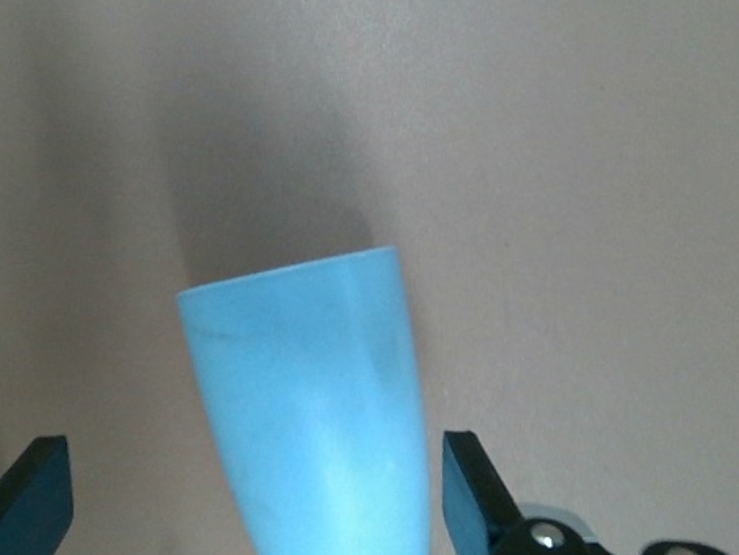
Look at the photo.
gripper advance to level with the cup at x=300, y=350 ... 0.014 m.
